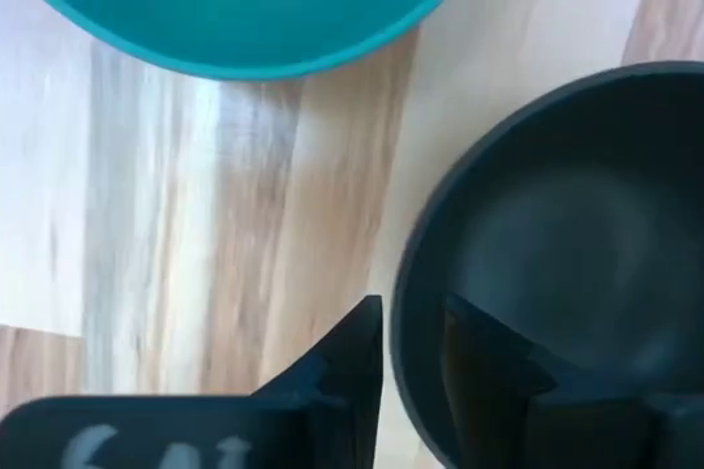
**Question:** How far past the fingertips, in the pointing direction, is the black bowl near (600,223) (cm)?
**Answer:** 6.9

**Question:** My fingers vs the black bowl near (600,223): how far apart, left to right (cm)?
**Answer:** right 8.6

